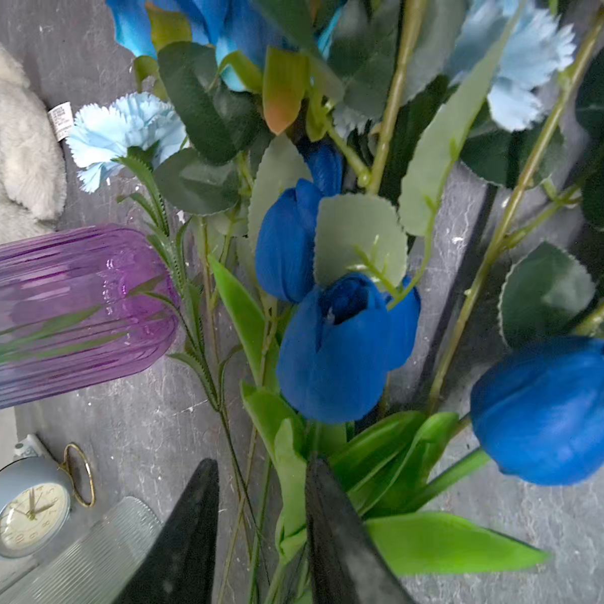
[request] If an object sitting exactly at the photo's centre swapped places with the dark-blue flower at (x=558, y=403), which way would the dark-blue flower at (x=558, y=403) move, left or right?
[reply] Left.
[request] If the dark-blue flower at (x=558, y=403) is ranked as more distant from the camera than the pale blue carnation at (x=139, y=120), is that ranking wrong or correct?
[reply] Wrong.
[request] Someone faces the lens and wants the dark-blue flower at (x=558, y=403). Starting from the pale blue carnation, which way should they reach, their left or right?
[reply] Left.
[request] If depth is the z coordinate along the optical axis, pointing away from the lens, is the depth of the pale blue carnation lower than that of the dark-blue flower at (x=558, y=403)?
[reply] No.
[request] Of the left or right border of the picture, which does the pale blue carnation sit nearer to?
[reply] Left.
